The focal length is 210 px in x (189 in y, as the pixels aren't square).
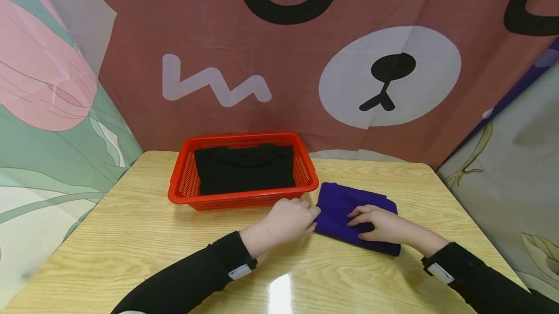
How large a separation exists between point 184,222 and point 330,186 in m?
0.402

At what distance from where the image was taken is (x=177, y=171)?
20.07 inches

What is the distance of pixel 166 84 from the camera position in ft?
1.777

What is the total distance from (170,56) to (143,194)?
0.412m

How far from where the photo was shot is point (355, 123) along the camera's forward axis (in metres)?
0.601

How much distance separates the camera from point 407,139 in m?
0.639

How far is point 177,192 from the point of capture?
0.472 metres

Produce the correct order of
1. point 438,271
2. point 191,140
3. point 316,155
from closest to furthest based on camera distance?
1. point 438,271
2. point 191,140
3. point 316,155

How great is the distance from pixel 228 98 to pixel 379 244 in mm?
549

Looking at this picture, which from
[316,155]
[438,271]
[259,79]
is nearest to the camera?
[438,271]

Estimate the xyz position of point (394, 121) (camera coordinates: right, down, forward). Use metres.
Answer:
(0.338, -0.116, 0.594)

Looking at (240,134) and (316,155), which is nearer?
(240,134)

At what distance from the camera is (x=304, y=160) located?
0.559 meters

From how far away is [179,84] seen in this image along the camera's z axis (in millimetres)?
541

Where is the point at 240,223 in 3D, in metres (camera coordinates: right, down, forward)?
(-0.091, 0.183, 0.514)

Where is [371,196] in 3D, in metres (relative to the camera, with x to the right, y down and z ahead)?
(0.266, 0.123, 0.581)

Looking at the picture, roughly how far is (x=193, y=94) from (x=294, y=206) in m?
0.425

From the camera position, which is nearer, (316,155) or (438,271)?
(438,271)

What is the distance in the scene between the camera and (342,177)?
64.9cm

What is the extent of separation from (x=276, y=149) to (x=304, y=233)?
336mm

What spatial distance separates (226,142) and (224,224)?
272mm

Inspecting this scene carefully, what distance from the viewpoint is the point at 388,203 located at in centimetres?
56.1

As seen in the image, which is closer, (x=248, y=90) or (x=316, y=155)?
(x=248, y=90)
